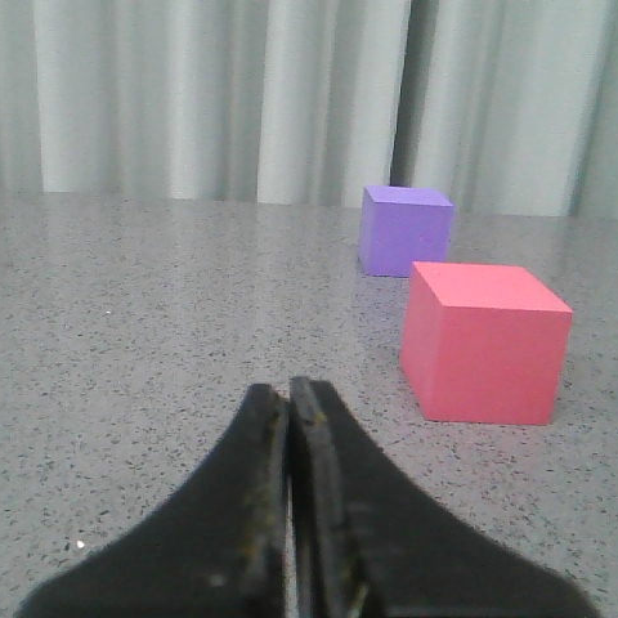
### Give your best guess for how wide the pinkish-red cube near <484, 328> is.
The pinkish-red cube near <484, 328>: about 8.1 centimeters.

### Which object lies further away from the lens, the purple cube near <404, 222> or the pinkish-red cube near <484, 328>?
That's the purple cube.

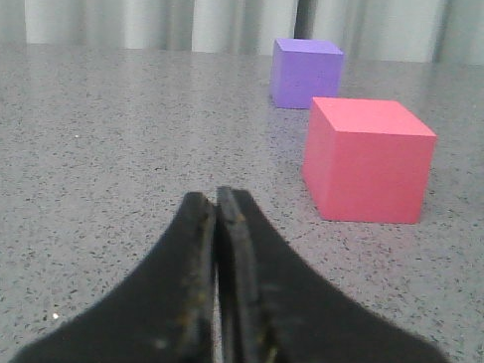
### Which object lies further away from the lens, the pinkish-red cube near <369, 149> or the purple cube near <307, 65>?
That's the purple cube.

